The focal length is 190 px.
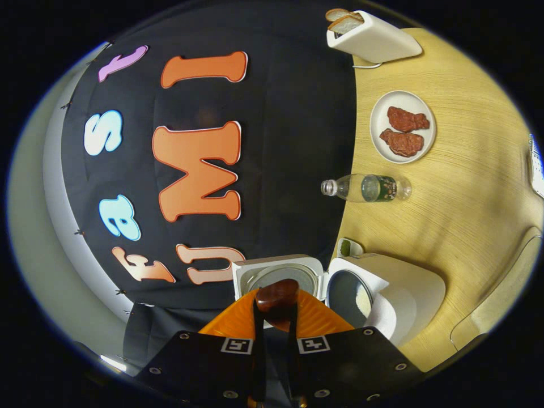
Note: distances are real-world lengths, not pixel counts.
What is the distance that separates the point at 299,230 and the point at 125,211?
742 mm

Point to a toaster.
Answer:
(373,36)

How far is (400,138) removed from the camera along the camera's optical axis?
331mm

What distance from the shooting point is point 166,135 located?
0.495 m

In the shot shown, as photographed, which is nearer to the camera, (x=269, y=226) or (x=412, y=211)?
(x=412, y=211)

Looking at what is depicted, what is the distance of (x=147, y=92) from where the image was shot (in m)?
0.408

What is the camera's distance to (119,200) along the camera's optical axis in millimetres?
557

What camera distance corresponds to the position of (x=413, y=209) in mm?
336

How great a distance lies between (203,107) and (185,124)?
0.085 m

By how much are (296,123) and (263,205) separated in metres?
0.348

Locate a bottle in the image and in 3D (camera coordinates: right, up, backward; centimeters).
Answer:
(365, 187), at (18.0, 3.6, -31.8)

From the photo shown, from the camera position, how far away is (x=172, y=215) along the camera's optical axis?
615 millimetres

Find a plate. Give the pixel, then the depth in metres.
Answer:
(379, 122), 0.386 metres

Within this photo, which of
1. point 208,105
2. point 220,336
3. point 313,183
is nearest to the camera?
point 220,336

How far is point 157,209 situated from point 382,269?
728 mm

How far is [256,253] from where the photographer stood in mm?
745

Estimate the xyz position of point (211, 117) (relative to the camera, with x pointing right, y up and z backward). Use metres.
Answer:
(-0.193, 0.315, -0.501)

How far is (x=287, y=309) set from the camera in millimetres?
101

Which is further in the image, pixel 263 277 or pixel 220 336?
pixel 263 277

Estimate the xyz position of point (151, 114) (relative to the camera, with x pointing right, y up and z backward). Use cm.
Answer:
(-41.2, 34.9, -45.2)
